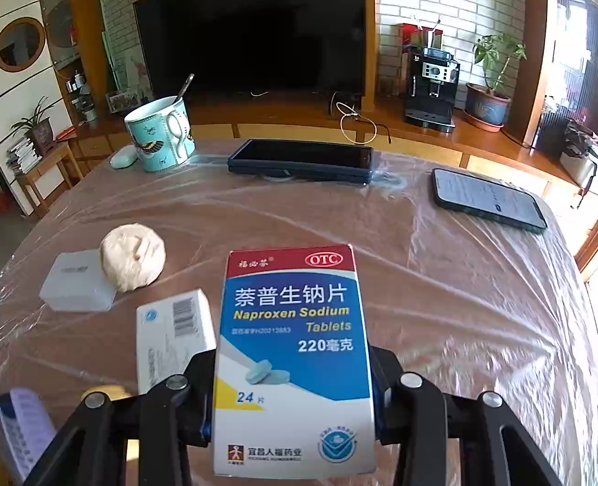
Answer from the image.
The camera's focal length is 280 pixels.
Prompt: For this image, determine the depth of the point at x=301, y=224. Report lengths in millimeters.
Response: It's about 242 millimeters away.

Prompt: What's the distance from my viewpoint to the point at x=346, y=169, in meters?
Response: Estimated at 0.276 meters.

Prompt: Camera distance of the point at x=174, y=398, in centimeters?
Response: About 6.3 centimeters from the camera.

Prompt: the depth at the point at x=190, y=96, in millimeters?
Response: Somewhere near 1407 millimeters.

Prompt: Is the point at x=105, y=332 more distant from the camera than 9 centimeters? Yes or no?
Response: yes

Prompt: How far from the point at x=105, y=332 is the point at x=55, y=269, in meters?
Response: My estimate is 0.092 meters.

